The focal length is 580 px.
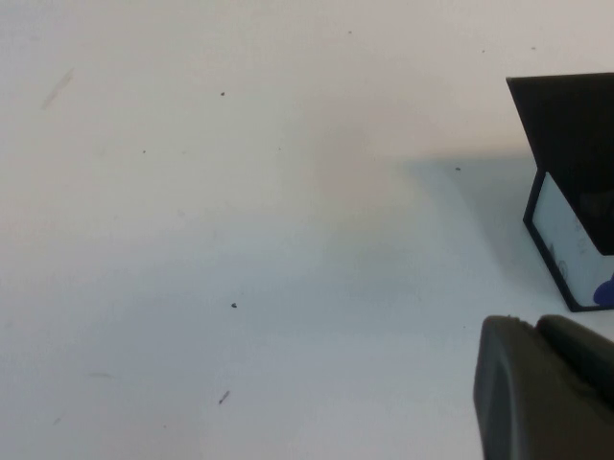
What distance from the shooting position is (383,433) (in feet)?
0.761

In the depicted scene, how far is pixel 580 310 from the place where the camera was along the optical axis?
275 millimetres

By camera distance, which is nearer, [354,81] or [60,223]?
[60,223]

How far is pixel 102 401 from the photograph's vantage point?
0.808 feet

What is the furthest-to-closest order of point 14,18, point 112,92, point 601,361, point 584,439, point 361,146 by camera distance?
point 14,18, point 112,92, point 361,146, point 601,361, point 584,439

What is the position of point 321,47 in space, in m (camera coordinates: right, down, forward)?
(0.015, -0.165, 0.493)

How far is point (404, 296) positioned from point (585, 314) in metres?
0.083

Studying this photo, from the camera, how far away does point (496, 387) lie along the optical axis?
0.327 ft

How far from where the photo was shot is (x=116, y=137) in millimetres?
396

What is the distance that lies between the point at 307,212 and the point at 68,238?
133 mm

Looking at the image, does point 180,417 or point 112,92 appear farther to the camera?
point 112,92

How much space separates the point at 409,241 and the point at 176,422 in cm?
15.1

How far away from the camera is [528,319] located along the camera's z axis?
27.3 cm

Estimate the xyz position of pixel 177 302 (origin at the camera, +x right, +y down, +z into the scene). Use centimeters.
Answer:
(-6.2, 2.9, 28.6)

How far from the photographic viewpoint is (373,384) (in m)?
0.248

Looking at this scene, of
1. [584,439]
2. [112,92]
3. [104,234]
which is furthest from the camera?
[112,92]

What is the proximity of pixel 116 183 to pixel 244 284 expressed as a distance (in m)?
0.121

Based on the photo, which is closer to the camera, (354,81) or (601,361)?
(601,361)

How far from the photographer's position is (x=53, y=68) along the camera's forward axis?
1.552 ft

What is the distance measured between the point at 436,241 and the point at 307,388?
0.115 meters

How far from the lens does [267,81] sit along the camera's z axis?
0.450 metres

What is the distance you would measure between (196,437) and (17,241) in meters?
0.164

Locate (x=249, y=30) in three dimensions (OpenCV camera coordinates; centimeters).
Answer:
(-4.8, -19.0, 52.1)
